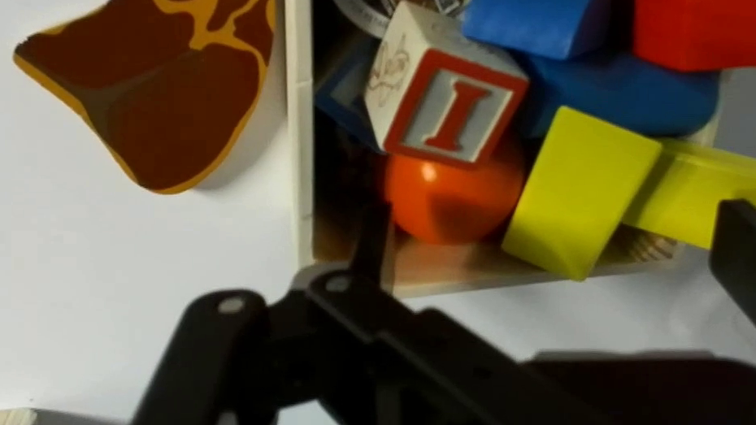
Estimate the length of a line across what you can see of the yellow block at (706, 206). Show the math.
Physical span ≈ 2.9 cm
Edges: (697, 246), (721, 150)
Span in pixels = √((721 − 697)² + (246 − 150)²) = 99 px
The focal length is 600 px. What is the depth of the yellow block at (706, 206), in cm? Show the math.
Depth = focal length × physical span ÷ span in pixels = 600 × 2.9 ÷ 99 = 17.6 cm
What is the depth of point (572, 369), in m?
0.09
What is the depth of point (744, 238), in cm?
14.3
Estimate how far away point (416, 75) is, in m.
0.14
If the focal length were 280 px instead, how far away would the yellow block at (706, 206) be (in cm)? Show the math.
Depth = focal length × physical span ÷ span in pixels = 280 × 2.9 ÷ 99 = 8.2 cm
